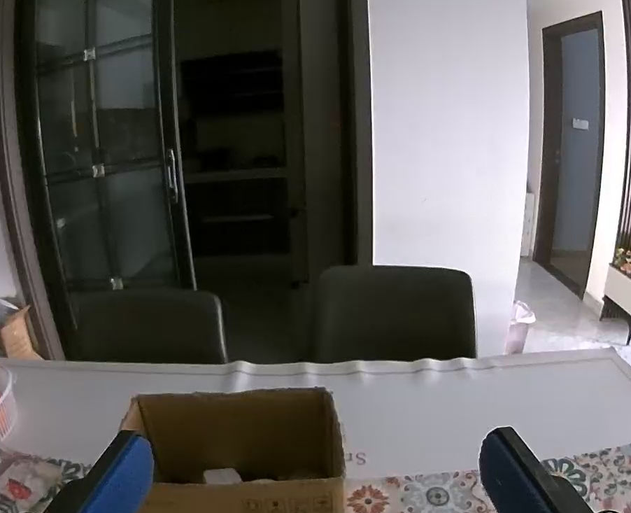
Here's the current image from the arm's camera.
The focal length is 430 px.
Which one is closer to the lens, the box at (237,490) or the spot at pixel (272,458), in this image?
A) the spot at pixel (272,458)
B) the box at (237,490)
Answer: B) the box at (237,490)
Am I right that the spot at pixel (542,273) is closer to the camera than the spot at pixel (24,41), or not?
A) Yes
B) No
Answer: B) No
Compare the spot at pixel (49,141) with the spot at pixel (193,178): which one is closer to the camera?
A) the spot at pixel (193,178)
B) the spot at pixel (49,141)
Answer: B) the spot at pixel (49,141)
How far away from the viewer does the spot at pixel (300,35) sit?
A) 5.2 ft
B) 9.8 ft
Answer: A) 5.2 ft
